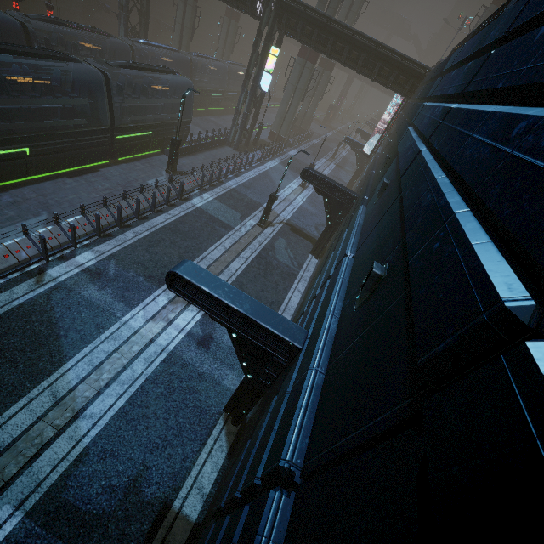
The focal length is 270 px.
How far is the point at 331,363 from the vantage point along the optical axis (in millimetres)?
4430

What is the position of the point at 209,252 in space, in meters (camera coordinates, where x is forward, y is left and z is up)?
(14.95, 3.43, 1.10)

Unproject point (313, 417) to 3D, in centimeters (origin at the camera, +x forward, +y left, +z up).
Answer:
(394, -60, -211)

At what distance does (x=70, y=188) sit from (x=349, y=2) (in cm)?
4055

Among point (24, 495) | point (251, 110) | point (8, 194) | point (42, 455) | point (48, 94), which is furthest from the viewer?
point (251, 110)

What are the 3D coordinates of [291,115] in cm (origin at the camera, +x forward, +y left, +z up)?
(3284, -231, 1894)

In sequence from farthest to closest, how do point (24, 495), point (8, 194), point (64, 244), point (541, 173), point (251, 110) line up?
point (251, 110) > point (8, 194) > point (64, 244) > point (24, 495) > point (541, 173)

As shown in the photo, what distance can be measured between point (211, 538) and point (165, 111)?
2726 cm

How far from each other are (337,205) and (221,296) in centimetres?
1213

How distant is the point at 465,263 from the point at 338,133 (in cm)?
6658

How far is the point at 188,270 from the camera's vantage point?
6445mm

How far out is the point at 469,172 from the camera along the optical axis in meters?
2.91

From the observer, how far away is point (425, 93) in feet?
40.9

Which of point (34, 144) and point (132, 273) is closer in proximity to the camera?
point (132, 273)

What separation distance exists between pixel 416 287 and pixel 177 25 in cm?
4406

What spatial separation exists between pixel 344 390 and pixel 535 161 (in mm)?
2842

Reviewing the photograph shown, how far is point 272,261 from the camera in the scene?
16.5m

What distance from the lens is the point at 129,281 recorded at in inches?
456

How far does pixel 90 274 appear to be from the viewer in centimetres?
1112

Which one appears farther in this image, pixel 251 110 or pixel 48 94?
pixel 251 110

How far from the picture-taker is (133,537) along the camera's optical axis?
21.2 feet

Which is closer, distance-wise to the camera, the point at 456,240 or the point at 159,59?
the point at 456,240

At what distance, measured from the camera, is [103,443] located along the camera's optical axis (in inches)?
295
